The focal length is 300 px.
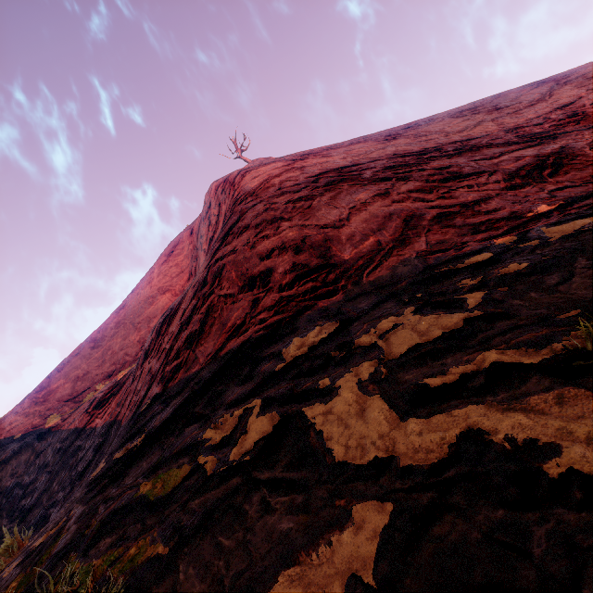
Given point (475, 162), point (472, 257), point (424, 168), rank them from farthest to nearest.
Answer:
point (424, 168)
point (475, 162)
point (472, 257)

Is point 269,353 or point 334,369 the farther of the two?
point 269,353

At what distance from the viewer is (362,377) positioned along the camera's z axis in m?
1.81

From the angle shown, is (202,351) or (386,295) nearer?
(386,295)

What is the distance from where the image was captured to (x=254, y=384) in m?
2.62

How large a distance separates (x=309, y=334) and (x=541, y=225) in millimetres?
2450

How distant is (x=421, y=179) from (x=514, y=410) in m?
4.76

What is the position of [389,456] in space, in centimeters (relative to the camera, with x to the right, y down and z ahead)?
(39, 67, 124)

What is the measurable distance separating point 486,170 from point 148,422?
6139 millimetres

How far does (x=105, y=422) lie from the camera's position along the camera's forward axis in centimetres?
793

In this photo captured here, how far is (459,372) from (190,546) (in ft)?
5.15

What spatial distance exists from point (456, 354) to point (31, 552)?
4.08 meters

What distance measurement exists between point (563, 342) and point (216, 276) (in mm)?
4990

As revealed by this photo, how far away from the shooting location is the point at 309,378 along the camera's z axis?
217 cm

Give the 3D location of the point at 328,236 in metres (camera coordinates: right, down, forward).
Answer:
(0.49, -0.92, 4.57)

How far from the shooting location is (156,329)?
7.23 meters

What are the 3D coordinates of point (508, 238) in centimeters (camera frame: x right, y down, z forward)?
(205, -56, 287)

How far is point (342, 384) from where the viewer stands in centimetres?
187

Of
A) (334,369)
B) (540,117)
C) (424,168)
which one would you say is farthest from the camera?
(540,117)

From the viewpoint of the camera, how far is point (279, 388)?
2285mm

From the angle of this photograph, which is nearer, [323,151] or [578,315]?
[578,315]

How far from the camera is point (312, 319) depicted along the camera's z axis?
3.19 meters

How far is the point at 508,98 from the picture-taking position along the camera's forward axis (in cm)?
1012
